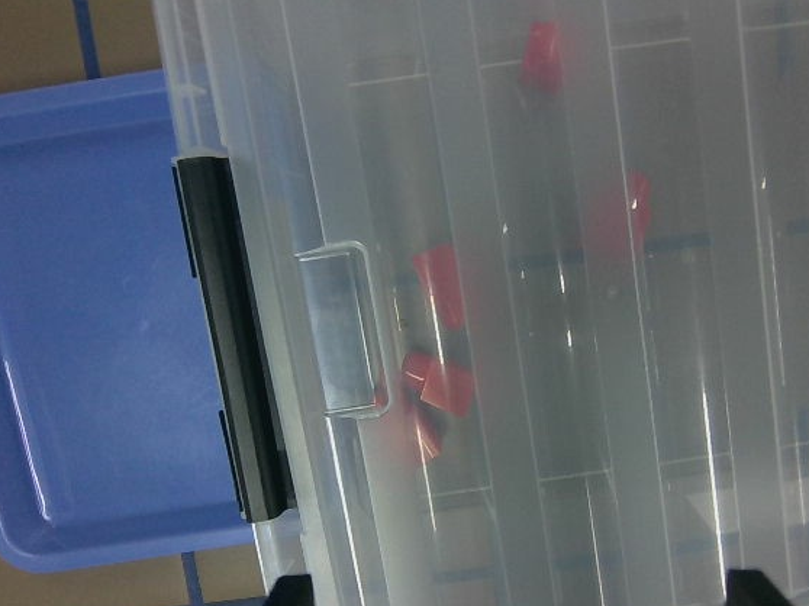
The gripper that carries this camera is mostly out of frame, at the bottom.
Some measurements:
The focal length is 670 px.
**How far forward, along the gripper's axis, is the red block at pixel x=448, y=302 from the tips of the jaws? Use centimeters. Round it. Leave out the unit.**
12

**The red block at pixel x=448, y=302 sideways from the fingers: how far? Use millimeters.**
19 to the left

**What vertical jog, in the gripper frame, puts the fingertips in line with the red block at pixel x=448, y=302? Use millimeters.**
62 up

